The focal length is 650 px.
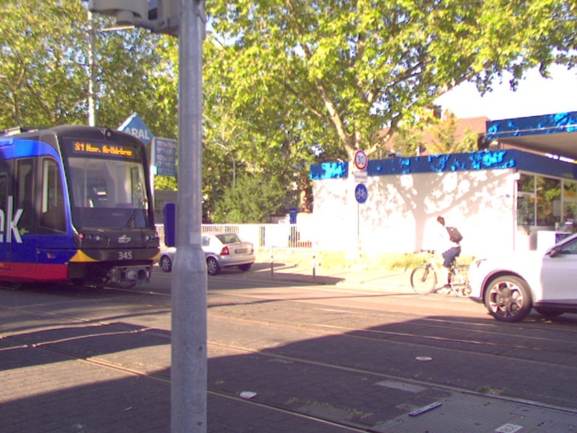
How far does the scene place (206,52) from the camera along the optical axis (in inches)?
114

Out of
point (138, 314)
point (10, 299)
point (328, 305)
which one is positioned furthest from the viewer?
point (10, 299)

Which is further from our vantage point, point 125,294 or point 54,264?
point 125,294

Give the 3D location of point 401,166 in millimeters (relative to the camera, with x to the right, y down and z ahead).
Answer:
(4645, -1992, 26615)

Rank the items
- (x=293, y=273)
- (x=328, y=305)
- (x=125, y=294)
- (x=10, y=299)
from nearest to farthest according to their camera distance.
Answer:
(x=328, y=305) → (x=10, y=299) → (x=125, y=294) → (x=293, y=273)

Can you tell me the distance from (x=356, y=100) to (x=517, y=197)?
691 centimetres

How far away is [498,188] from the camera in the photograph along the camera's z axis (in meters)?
23.9

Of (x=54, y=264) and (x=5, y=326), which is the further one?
(x=54, y=264)

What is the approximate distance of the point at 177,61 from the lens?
277 cm

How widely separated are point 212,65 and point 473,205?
22780 millimetres

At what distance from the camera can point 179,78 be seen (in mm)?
2848

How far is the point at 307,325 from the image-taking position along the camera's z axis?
903cm

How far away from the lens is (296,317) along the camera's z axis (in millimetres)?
9793

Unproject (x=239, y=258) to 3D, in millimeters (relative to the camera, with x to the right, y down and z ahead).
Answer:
(-1688, 1392, 22244)

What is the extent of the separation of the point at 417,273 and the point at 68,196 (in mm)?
10912

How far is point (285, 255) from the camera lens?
2551 cm

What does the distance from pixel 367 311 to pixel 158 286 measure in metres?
4.09

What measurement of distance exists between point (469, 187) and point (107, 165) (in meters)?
15.0

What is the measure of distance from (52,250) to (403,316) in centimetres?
679

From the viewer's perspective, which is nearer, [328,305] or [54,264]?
[328,305]

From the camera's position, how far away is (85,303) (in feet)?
38.3

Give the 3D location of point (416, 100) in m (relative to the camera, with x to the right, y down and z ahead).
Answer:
(3.94, -3.45, 19.87)

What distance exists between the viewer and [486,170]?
24.2 meters
